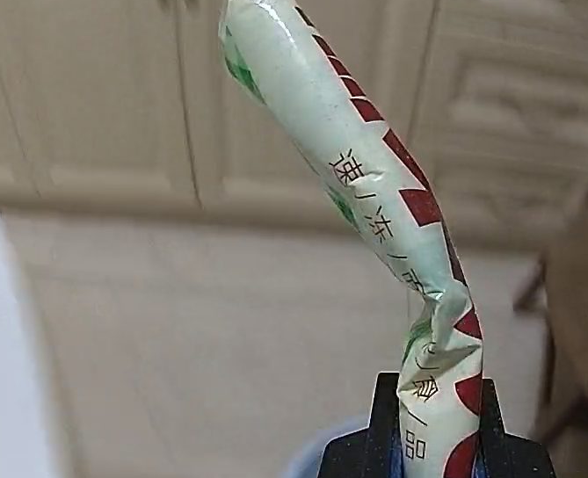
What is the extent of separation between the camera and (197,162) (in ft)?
3.183

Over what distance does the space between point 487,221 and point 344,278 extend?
0.320 metres

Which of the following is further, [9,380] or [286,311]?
[286,311]

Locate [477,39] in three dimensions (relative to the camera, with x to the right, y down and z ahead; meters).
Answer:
(0.227, -0.260, 0.656)

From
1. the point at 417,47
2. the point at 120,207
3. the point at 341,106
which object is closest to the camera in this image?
the point at 341,106

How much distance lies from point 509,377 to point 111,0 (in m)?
0.917

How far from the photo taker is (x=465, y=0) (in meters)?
0.623

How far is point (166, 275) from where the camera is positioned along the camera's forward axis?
111.0 cm

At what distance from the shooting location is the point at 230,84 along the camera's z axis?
0.824m

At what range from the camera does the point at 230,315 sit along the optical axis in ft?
3.432

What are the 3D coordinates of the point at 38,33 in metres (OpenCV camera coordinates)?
(-0.463, -0.342, 0.848)

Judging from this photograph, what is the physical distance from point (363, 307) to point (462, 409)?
961 millimetres

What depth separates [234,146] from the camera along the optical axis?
0.917m

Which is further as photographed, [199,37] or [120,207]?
[120,207]

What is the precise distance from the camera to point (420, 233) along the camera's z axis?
92 mm

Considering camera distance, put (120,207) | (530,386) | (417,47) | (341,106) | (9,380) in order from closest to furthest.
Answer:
(341,106) < (9,380) < (417,47) < (530,386) < (120,207)

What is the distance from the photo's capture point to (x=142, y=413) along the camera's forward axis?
92.0 cm

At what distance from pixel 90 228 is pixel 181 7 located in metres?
0.613

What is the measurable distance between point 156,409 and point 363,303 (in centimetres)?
43.6

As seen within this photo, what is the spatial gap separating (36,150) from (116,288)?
13.14 inches

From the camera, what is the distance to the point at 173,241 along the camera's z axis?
1.164 metres

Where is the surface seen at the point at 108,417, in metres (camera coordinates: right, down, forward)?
(-0.341, 0.307, 0.915)

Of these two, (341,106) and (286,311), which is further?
(286,311)
